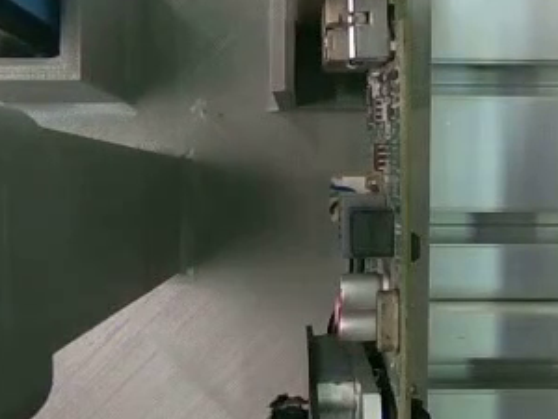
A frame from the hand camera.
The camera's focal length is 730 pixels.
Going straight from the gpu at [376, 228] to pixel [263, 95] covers 78 mm.
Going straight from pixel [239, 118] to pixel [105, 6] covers 45 mm.
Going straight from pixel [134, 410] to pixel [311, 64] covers 102 mm.
